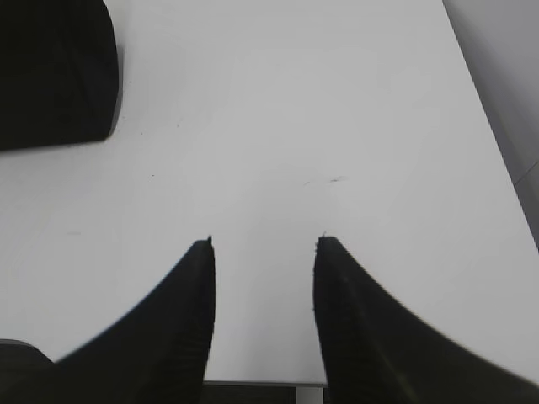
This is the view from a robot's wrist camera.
> Measure the sideways offset of the bag at pixel (50, 76) from the jaws.
(1) right by 17.1cm
(2) left by 17.1cm
2
> What is the depth gap between the gripper fingertips and the bag at pixel (50, 76), along the approach direction only?
(1) 12.3cm
(2) 25.1cm
2
